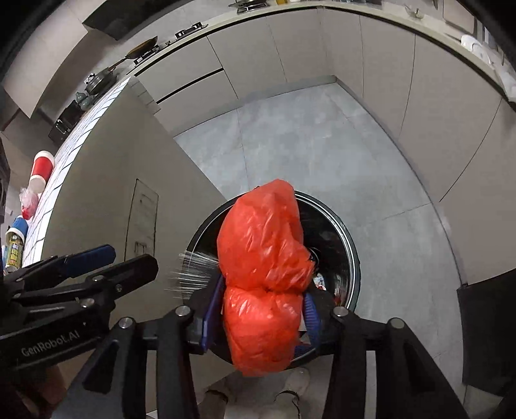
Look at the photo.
<question>Does the round black trash bin at 326,236 lie closer to the camera than the red plastic bag at 264,259, or farther from it?</question>
<answer>farther</answer>
<question>Is the red plastic bag at 264,259 slimmer than 1 inch?</question>
<answer>no</answer>
